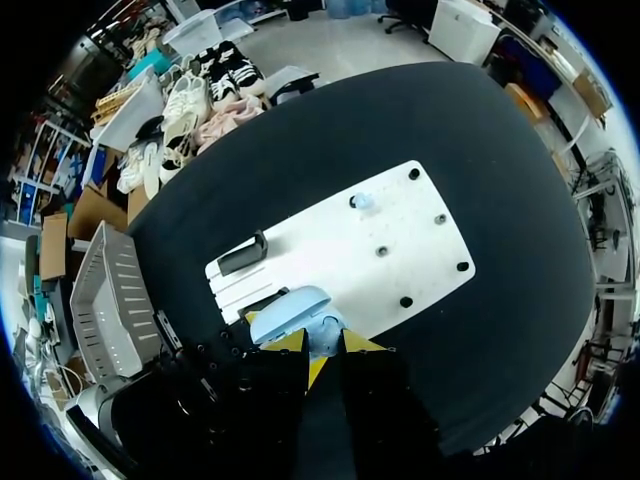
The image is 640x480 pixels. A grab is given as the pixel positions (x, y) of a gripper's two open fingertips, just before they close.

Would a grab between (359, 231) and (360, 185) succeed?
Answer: Yes

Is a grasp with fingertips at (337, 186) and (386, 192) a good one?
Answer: No

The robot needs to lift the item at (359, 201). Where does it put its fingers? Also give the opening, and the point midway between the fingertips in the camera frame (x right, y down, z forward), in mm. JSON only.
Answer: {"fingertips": [[343, 204], [376, 211]], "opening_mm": 36, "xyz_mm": [37, -46, 218]}

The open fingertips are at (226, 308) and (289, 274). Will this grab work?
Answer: No

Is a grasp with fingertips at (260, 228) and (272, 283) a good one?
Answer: No

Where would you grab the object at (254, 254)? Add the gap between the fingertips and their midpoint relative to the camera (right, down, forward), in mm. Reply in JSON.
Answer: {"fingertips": [[241, 240], [257, 274]], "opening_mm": 44, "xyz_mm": [-84, 7, 226]}

